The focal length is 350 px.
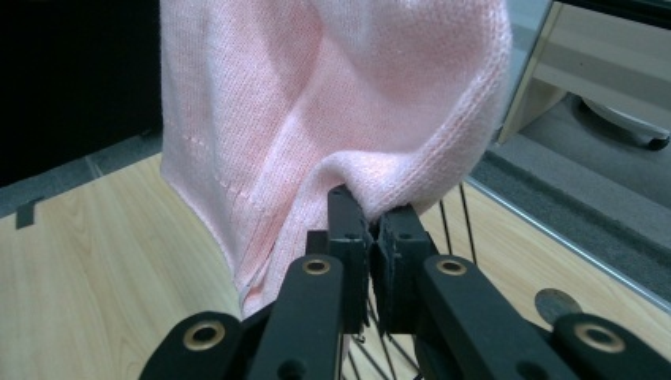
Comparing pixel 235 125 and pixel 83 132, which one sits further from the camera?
pixel 83 132

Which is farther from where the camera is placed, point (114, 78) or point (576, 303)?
point (114, 78)

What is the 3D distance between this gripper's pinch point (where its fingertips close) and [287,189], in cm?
5.4

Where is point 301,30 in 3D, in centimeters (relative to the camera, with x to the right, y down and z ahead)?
(-1.3, -6.1, 13.1)

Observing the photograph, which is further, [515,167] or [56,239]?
[515,167]

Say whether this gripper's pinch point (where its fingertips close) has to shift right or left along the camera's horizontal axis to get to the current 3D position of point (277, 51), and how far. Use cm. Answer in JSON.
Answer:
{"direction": "left", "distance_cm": 3.2}

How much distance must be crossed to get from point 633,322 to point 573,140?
4.558 ft

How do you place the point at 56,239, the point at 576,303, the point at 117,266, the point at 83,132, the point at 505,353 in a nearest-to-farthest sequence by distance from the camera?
1. the point at 505,353
2. the point at 576,303
3. the point at 117,266
4. the point at 56,239
5. the point at 83,132

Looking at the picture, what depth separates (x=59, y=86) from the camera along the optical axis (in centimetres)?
117.0

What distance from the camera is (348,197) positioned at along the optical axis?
0.102 m

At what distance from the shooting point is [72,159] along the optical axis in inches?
53.16

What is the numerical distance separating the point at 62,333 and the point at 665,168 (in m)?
1.905

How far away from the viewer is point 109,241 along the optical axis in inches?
17.61

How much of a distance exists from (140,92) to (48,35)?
327 millimetres

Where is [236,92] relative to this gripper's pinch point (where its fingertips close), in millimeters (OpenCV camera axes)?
(-51, -48, 34)

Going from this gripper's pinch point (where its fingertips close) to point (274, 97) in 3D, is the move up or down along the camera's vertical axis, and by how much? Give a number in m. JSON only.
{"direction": "up", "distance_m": 0.046}

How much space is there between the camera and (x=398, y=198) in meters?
0.091

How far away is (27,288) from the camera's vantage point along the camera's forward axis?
401mm

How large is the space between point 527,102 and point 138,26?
151.2 centimetres

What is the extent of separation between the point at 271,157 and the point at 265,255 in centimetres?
4.9

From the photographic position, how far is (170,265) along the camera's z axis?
1.382ft

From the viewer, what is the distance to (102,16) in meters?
1.118

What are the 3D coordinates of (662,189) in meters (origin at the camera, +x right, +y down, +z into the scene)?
(1.232, -0.002, 1.286)

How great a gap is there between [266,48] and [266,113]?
2.6cm

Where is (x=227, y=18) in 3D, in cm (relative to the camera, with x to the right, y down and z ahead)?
(-4.2, -6.8, 13.5)

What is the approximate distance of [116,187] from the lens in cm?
51.6

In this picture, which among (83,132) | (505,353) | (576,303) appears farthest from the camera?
(83,132)
